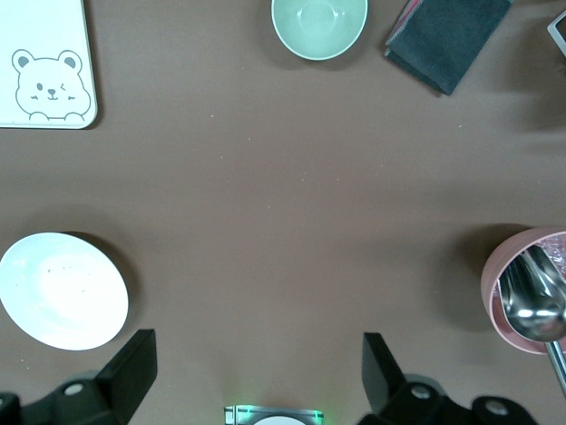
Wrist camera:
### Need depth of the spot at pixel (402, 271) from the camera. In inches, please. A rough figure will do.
approx. 23 in

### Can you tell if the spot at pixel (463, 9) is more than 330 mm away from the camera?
yes

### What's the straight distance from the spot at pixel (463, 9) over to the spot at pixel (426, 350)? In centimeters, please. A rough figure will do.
approx. 55 cm

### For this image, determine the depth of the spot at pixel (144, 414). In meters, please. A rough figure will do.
approx. 0.71 m

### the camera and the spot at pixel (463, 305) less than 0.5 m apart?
no

